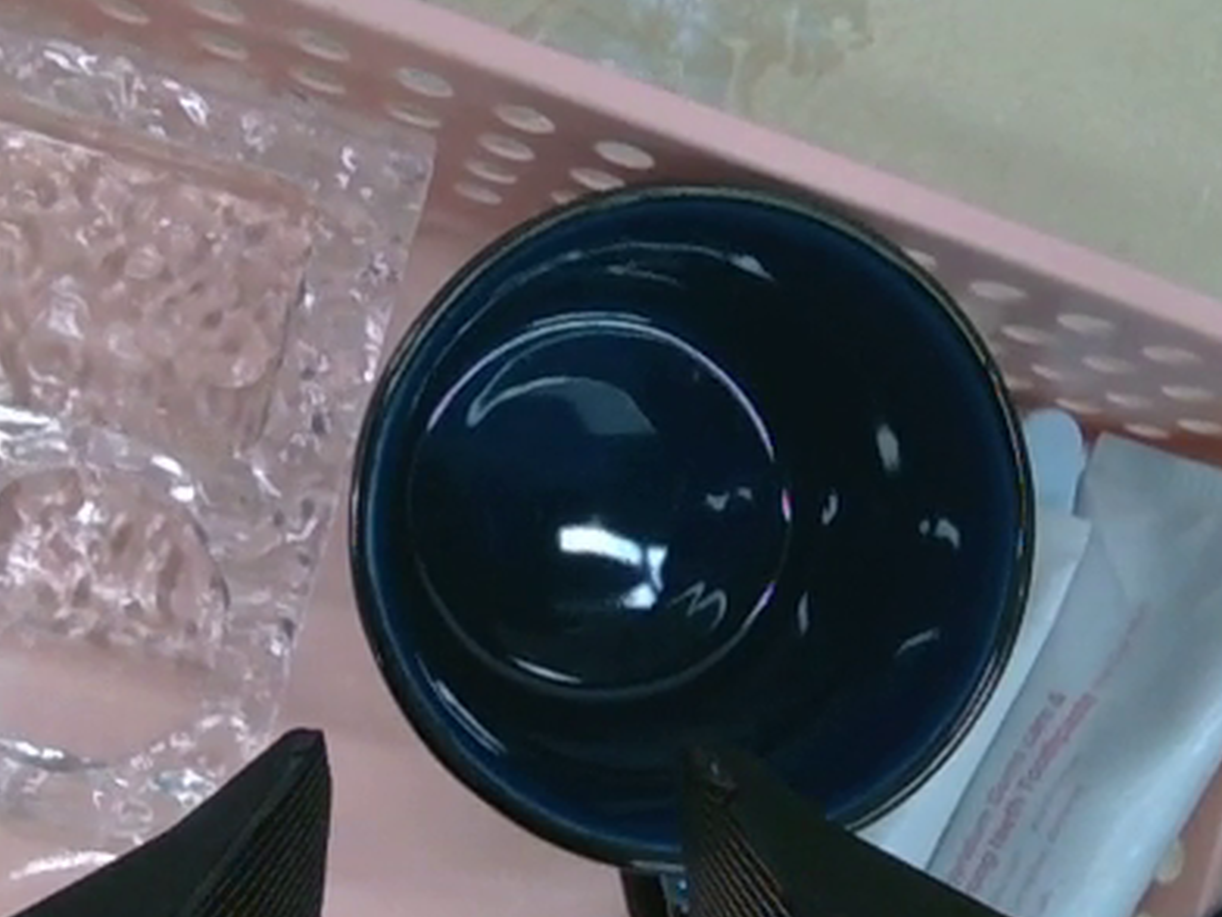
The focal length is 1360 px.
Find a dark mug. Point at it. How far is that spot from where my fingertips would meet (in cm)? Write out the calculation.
Where the fingertips would meet: pixel (504, 747), depth ≈ 14.6 cm
Dark mug: pixel (690, 544), depth ≈ 23.3 cm
Ahead = object depth − fingertip depth = 23.3 − 14.6 = 8.7 cm
Right of the fingertips ≈ 3.1 cm
Down from the fingertips ≈ -1.3 cm
Straight-line distance = √(ahead² + right² + down²) = √(8.7² + 3.1² + (-1.3)²) = 9.3 cm
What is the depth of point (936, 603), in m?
0.19
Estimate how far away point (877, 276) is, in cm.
17.8
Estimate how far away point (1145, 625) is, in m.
0.24
